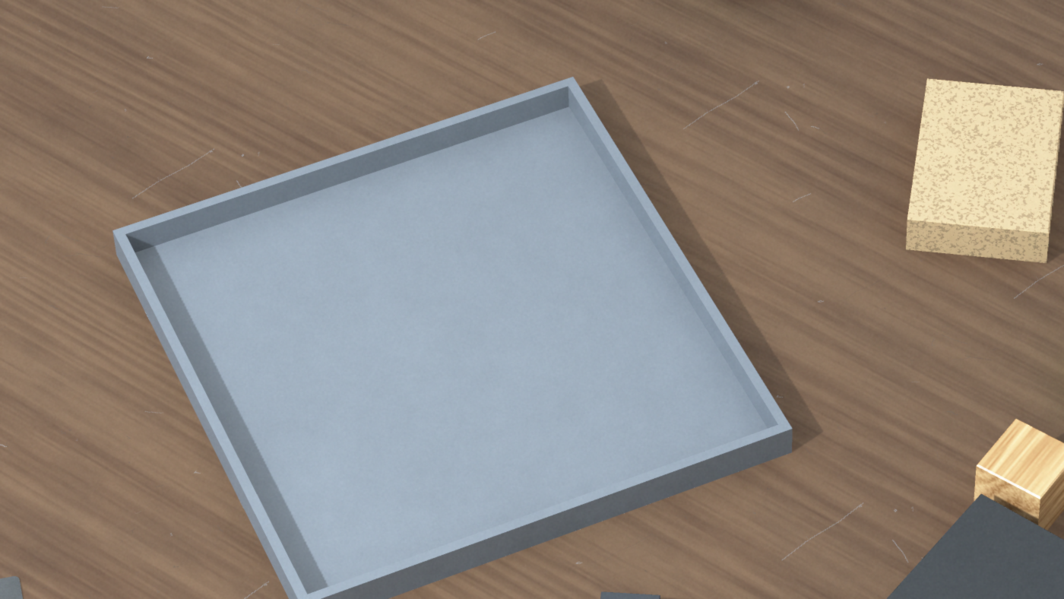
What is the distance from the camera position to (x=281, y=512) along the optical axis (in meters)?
2.349

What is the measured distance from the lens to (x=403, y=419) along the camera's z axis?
2391 mm

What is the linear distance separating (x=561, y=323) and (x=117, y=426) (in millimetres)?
259

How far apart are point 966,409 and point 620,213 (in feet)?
0.801

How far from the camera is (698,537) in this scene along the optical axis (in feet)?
7.651

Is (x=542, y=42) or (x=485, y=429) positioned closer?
(x=485, y=429)

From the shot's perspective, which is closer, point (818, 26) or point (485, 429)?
point (485, 429)

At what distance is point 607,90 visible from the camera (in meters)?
2.560

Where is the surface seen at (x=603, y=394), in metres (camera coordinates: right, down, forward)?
(0.040, 0.053, 2.398)

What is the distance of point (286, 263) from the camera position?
2472mm

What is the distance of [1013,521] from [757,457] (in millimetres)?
154

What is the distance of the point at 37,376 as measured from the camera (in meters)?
2.425

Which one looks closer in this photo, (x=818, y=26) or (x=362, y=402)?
(x=362, y=402)

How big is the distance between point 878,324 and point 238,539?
1.269ft

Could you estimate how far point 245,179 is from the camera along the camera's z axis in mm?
2521

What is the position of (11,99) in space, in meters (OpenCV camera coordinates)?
(-0.314, -0.121, 2.571)

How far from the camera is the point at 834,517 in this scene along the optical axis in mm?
2338

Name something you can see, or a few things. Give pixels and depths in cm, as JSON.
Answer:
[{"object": "cube", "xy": [1024, 473], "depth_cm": 230.2}, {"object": "box", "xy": [985, 171], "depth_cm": 246.8}]
